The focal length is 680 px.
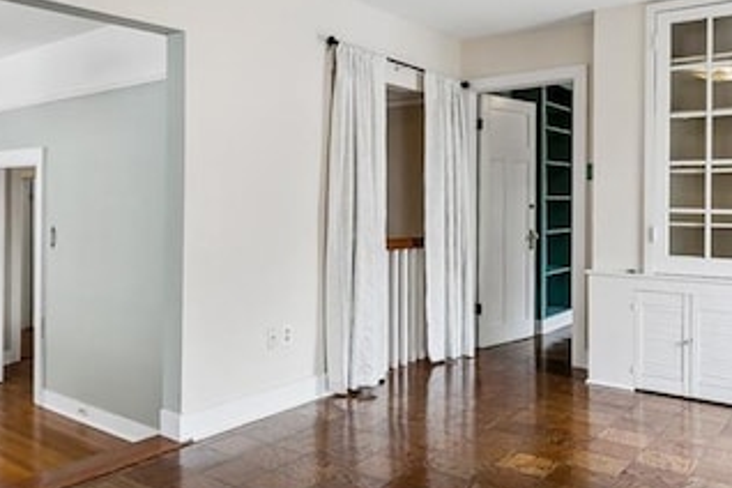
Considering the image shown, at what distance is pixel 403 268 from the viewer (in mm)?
5561

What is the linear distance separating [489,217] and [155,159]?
3.21 metres

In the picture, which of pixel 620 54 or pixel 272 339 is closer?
pixel 272 339

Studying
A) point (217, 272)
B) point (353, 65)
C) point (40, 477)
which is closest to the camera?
point (40, 477)

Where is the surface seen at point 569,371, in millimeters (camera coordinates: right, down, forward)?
(1531, 971, 5567)

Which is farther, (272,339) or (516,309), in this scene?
(516,309)

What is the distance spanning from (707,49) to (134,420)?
15.4 ft

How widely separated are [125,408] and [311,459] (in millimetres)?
1985

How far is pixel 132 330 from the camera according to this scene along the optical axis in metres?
4.71

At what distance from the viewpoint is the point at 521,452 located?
3722mm

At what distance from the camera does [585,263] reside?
5.51 metres

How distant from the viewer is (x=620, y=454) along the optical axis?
3749mm

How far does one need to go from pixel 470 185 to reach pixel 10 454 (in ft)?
13.4

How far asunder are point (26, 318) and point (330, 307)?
16.6 ft

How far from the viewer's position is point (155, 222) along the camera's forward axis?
4.52 meters

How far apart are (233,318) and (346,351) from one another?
0.99 meters

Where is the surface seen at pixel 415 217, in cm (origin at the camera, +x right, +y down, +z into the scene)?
(43, -26, 645)

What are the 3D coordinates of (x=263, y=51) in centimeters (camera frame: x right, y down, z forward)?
(-63, -117, 398)

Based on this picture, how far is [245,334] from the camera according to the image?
3.98 m

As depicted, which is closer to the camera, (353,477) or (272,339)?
(353,477)

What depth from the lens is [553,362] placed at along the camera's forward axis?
5901mm

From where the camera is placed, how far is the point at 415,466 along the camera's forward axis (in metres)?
3.48

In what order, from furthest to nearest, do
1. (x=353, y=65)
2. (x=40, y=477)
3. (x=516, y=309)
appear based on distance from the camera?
(x=516, y=309)
(x=353, y=65)
(x=40, y=477)
